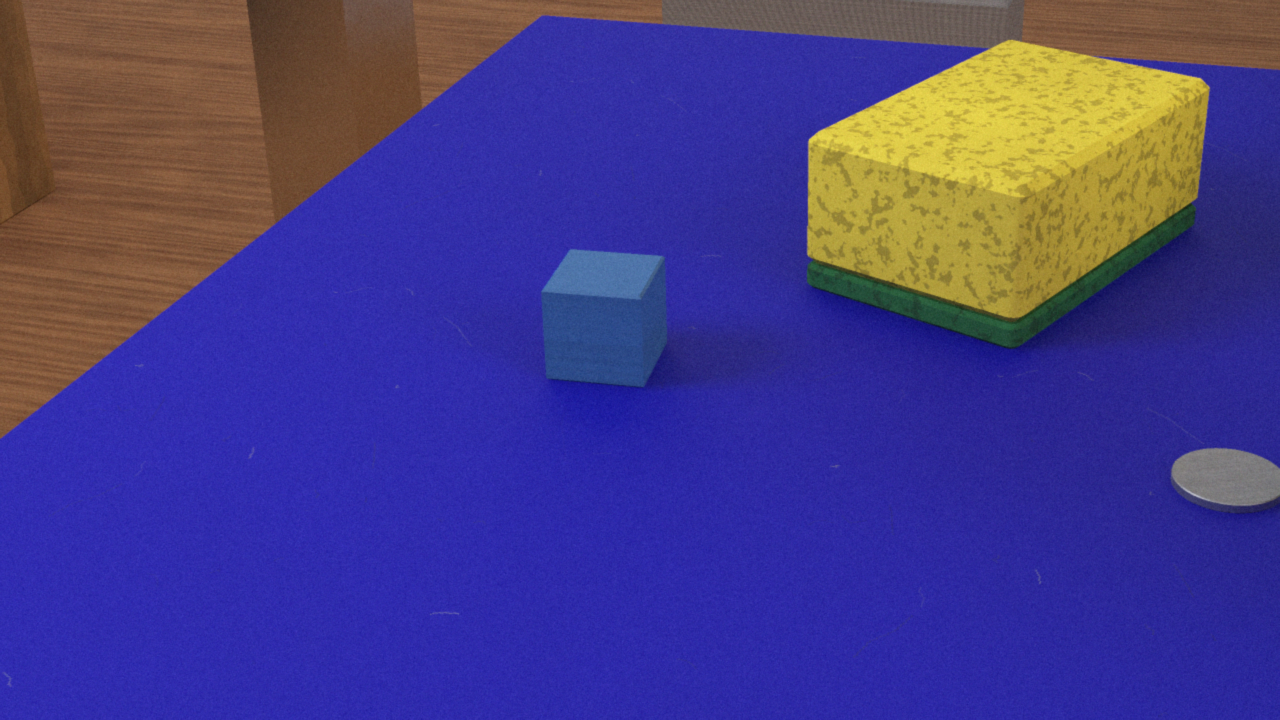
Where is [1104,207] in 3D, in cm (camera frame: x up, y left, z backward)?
(3.4, -10.4, -42.2)

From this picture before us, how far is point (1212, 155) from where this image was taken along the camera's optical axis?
507 millimetres

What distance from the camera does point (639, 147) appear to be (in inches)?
20.70

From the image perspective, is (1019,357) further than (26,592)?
Yes

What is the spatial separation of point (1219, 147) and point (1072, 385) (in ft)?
0.490

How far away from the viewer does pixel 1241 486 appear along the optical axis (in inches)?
13.90

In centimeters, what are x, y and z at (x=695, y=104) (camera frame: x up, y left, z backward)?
(7.5, -1.6, -55.6)

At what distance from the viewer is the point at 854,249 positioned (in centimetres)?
42.7

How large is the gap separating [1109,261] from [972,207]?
0.168 ft

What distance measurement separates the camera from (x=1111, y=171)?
0.420 metres

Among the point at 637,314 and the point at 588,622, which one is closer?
the point at 588,622

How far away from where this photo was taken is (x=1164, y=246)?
45.6 cm

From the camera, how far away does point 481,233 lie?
0.475 metres

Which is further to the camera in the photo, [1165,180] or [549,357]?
[1165,180]

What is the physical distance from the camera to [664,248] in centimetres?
46.4

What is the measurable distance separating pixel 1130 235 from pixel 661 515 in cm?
14.9

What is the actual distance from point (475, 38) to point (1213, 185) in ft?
7.542
